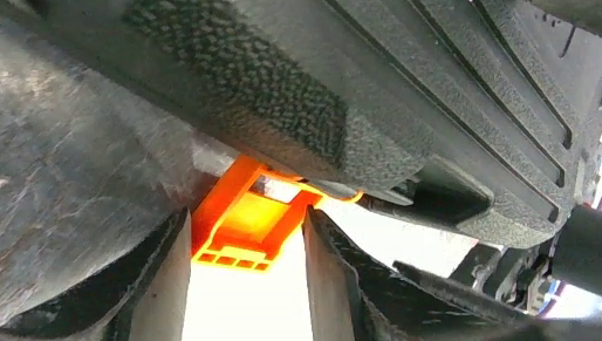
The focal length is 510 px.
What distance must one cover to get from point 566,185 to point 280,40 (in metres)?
0.145

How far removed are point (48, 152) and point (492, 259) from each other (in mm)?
312

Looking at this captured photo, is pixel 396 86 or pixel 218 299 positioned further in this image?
pixel 218 299

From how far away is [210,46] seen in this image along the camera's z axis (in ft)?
0.216

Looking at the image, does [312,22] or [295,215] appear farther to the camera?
[295,215]

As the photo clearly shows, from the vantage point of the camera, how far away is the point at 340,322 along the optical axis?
8.7 centimetres

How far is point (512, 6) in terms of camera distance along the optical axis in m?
0.125

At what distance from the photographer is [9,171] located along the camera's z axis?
109mm

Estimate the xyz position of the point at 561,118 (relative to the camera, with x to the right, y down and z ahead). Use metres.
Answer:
(0.080, -0.016, 0.164)

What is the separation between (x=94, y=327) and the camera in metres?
0.064

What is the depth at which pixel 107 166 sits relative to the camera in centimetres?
12.7

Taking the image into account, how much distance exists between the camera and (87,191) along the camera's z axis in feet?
0.408

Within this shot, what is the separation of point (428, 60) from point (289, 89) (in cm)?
3.7

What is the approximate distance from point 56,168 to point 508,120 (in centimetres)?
11.5

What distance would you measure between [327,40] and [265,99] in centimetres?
1.3

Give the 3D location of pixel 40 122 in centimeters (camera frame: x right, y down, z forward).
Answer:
(-6.0, -1.1, 11.1)

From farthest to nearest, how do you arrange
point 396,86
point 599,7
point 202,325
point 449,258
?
1. point 449,258
2. point 202,325
3. point 599,7
4. point 396,86

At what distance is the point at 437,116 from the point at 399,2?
2.8 cm

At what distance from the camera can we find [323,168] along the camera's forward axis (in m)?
0.096

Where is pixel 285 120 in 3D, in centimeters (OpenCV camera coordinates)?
(-0.3, -0.8, 8.1)

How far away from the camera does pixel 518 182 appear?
14.9 cm

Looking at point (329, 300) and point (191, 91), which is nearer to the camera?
point (191, 91)

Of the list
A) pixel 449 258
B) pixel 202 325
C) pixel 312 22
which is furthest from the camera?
pixel 449 258
